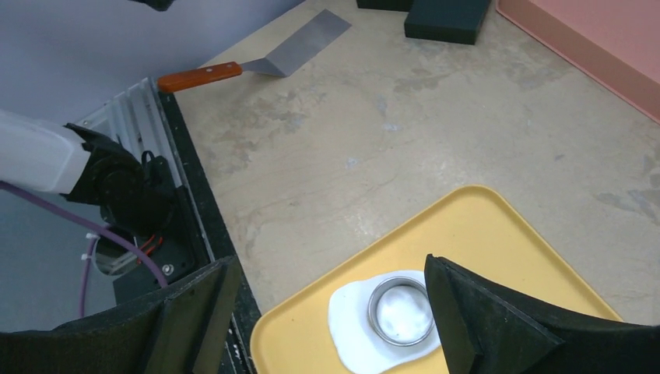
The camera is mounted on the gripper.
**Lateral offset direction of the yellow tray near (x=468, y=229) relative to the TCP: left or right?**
right

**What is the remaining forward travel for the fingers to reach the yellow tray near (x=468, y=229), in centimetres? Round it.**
13

